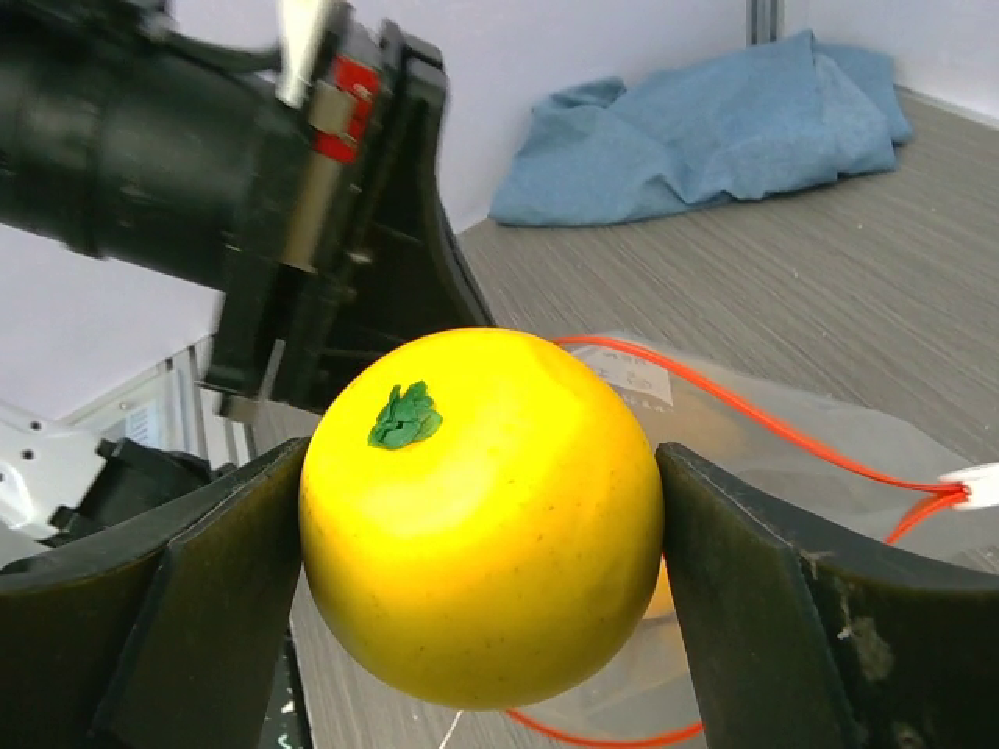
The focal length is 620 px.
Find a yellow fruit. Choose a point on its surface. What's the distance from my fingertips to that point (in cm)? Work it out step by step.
Where the fingertips would meet: pixel (482, 455), depth: about 14.9 cm
Yellow fruit: pixel (484, 554), depth: about 10.0 cm
Forward = object depth - fingertip depth = 10.0 - 14.9 = -4.9 cm
Right of the fingertips: about 0.1 cm
Down from the fingertips: about 1.1 cm
Total distance = sqrt(forward^2 + right^2 + down^2) = sqrt((-4.9)^2 + 0.1^2 + 1.1^2) = 5.0 cm
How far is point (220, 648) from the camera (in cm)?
9.8
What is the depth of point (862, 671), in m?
0.066
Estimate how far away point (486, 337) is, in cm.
12.6
